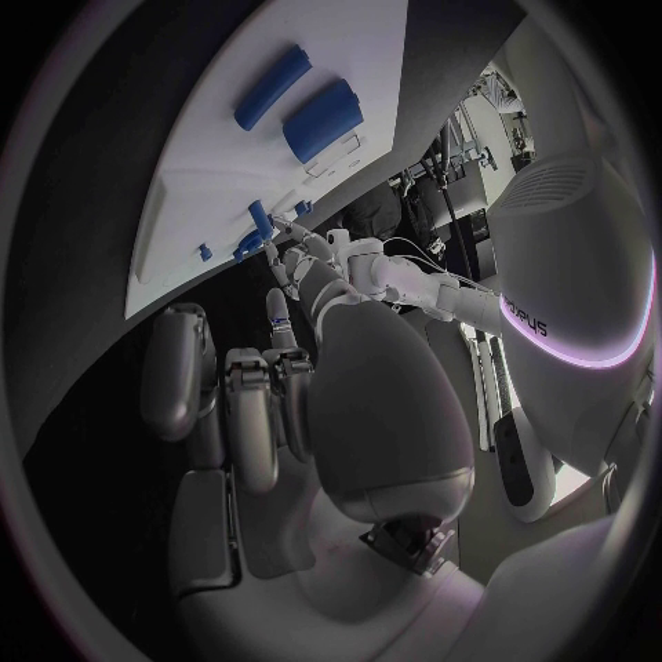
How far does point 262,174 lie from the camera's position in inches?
6.50

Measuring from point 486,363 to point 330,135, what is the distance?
778mm

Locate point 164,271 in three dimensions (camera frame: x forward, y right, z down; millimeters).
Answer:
(153, -178, -53)

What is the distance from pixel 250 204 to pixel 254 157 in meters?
0.055

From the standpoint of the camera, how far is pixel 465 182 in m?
1.107

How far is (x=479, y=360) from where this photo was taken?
0.569m

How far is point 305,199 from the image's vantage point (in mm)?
317

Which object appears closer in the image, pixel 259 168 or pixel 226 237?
pixel 259 168

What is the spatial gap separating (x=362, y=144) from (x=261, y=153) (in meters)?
0.163

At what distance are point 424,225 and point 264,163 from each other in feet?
7.527

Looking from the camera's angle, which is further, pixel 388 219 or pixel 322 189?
pixel 388 219

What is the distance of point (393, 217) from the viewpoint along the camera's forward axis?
1.374 metres

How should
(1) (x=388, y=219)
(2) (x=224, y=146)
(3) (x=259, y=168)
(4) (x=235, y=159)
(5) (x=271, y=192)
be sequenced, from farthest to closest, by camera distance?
(1) (x=388, y=219)
(5) (x=271, y=192)
(3) (x=259, y=168)
(4) (x=235, y=159)
(2) (x=224, y=146)

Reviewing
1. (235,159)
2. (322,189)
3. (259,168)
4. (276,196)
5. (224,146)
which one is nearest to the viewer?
(224,146)

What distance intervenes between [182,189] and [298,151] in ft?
0.296

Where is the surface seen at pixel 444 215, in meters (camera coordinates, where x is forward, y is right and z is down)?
(1.325, 1.059, -0.819)

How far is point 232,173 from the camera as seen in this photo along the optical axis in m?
0.130

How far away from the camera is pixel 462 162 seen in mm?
1058

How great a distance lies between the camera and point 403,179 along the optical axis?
125.1cm

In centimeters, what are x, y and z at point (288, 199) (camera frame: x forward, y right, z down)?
(26.7, -6.0, -17.0)

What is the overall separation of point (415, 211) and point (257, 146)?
2306mm

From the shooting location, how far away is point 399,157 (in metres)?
0.409

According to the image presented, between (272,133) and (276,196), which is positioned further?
(276,196)
